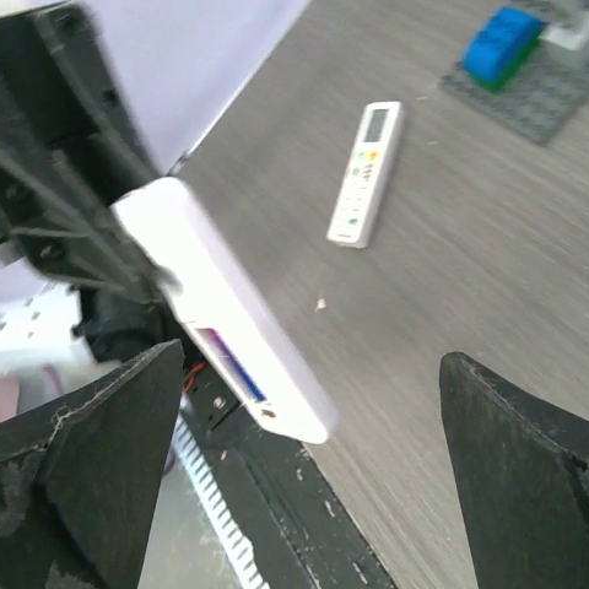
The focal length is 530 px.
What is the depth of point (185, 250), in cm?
19.3
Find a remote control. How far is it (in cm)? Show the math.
Location: (372, 153)
Opposite edges: (345, 245), (388, 102)
Size in pixels = √((388 - 345)² + (245 - 102)²) = 149 px
True size ≈ 15.2 cm
Depth = focal length · true size / size in pixels = 530 · 15.2 / 149 = 54.1 cm
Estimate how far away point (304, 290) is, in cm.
54.4
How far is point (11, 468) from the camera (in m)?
0.07
